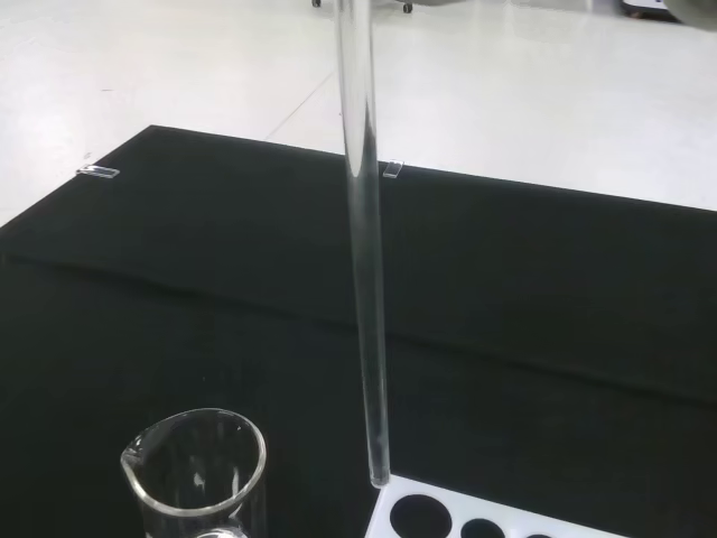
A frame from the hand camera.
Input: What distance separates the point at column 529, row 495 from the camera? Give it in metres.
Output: 0.451 metres.
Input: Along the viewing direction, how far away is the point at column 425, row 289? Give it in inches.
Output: 25.1 inches.
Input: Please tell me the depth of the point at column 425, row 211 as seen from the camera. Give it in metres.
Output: 0.764 metres.
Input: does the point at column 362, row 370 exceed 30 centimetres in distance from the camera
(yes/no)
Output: Yes.
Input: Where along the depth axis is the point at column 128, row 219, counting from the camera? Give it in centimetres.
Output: 72.0 centimetres.
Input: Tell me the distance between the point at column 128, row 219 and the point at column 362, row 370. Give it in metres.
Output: 0.335 metres.
